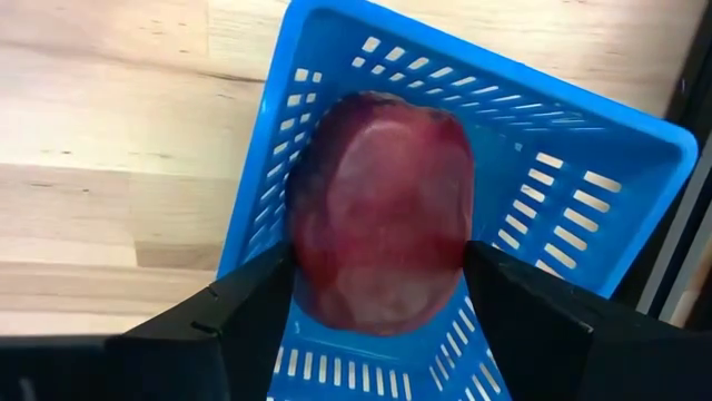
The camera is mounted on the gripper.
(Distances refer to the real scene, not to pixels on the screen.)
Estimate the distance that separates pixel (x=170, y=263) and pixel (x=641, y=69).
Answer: 10 inches
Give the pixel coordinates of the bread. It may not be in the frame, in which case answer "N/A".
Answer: N/A
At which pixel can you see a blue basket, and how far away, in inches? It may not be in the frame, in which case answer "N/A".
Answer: (x=567, y=191), 6 inches
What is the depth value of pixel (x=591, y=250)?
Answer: 5 inches
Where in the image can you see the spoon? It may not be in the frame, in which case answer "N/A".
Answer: N/A
